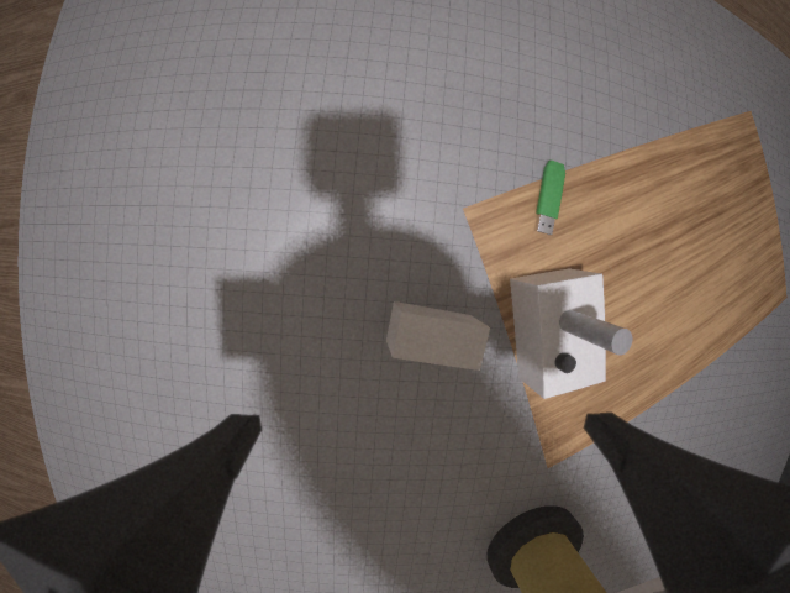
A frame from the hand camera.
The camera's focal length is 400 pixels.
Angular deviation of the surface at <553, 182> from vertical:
89°
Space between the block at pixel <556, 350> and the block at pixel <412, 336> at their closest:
3.1 cm
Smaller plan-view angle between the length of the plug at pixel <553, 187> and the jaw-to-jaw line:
78°
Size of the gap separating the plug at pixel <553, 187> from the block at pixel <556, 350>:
2.6 cm
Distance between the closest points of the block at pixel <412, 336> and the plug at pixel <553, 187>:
7.4 cm
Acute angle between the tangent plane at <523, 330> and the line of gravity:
0°
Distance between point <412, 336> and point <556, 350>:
9.0 cm
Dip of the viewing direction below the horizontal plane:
80°
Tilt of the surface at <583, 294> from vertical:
90°
